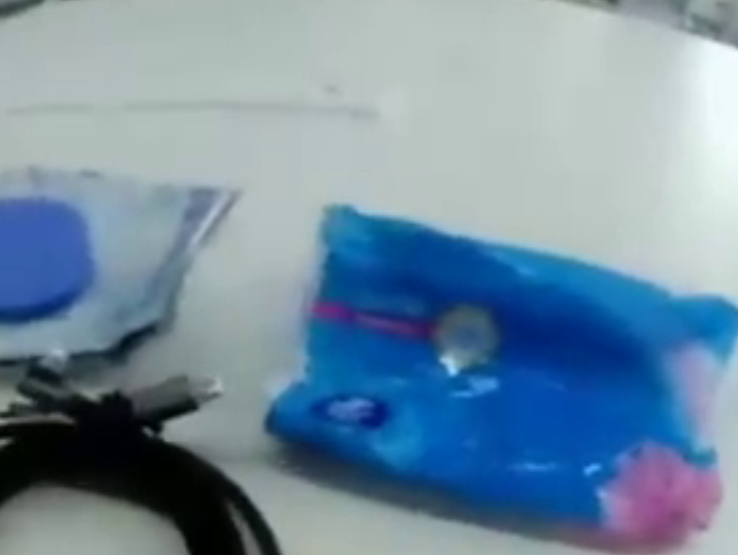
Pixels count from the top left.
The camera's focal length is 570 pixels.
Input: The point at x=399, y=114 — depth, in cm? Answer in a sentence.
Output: The estimated depth of the point at x=399, y=114 from the camera is 34.7 centimetres.
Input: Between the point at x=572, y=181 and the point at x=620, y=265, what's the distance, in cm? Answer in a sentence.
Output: The point at x=620, y=265 lies at a distance from the point at x=572, y=181 of about 7.3 centimetres.
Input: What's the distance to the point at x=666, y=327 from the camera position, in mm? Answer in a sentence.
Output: The z-distance from the camera to the point at x=666, y=327 is 154 millimetres.
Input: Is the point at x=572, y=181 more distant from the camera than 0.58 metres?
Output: No
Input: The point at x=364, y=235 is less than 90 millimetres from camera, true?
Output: No
